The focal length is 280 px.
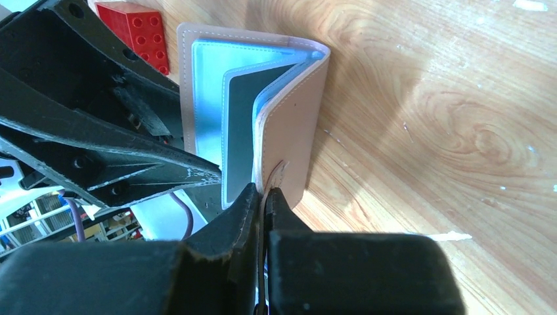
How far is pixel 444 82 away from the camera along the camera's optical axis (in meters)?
0.118

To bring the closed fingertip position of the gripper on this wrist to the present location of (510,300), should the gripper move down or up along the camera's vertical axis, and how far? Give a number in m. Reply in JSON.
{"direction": "down", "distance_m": 0.049}

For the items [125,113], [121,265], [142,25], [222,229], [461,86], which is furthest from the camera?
[142,25]

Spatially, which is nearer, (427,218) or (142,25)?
(427,218)

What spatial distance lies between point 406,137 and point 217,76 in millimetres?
103

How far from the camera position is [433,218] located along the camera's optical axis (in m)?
0.144

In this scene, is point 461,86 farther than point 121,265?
Yes

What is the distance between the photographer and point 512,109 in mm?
104

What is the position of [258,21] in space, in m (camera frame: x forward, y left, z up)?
(0.185, 0.011, 0.088)

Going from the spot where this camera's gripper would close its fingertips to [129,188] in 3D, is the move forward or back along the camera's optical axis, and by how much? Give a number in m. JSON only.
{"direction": "forward", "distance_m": 0.033}

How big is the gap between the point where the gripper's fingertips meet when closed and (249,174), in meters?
0.015

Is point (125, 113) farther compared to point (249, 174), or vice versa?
point (125, 113)

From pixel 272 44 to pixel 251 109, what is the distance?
39 millimetres

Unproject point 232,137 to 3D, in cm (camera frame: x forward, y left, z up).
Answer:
(14.1, 2.1, 0.9)

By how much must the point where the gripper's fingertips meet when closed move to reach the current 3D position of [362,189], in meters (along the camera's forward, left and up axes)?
(0.022, -0.059, -0.003)

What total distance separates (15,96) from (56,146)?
0.105 ft

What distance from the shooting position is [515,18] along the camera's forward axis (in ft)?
0.312

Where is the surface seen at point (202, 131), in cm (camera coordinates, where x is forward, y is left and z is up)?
(17.5, 4.5, 1.5)

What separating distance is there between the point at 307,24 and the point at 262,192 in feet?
0.322

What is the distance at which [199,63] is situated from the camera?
152mm

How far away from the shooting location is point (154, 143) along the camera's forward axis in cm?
15.2

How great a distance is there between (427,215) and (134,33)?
11.39 inches

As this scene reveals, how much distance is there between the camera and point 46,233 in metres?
3.677

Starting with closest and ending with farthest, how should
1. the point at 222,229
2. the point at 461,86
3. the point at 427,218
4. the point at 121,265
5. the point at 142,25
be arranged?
the point at 121,265, the point at 222,229, the point at 461,86, the point at 427,218, the point at 142,25

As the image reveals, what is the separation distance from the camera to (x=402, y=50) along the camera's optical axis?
0.126 meters

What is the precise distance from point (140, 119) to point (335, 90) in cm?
13.3

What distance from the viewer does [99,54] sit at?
0.158 meters
